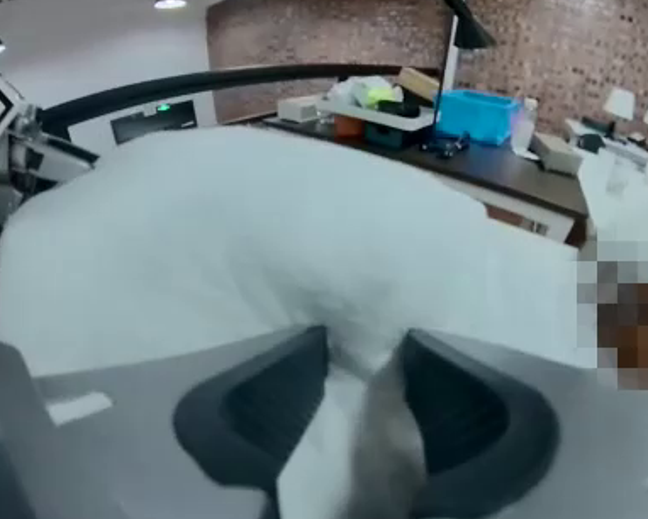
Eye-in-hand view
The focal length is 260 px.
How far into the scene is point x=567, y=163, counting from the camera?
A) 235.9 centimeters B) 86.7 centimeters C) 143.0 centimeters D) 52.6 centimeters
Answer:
D
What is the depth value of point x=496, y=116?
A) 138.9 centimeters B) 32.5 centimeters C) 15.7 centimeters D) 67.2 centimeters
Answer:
D
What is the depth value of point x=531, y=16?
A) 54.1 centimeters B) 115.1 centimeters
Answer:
B
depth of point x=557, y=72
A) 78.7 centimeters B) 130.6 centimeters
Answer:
B
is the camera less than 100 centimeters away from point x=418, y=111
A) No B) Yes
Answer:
B
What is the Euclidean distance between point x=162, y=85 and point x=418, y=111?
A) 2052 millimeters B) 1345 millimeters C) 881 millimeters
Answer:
C
